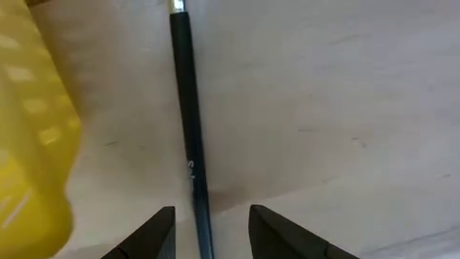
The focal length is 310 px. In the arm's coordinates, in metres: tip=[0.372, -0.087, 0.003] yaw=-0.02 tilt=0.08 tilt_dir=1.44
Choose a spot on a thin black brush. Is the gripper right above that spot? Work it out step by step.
Thin black brush: at (193, 152)
Spot straight below the gripper: (214, 203)
Offset right in the picture ~ -0.009 m
Offset up in the picture ~ 0.022 m
Picture right, in the arm's axes = (cos(yaw), sin(yaw)) = (cos(-0.02), sin(-0.02)) = (1.000, -0.020)
Picture up, in the arm's axes = (-sin(yaw), cos(yaw)) = (0.020, 1.000)
Move = offset right * picture right + offset up * picture up = -0.009 * (1.000, -0.020) + 0.022 * (0.020, 1.000) = (-0.009, 0.022) m
New position = tip + move = (0.372, -0.087) + (-0.009, 0.022) = (0.363, -0.065) m
Length of the move = sqrt((-0.009)**2 + 0.022**2) = 0.024 m
Lined up (within 0.02 m)? 0.024 >= 0.02, so no
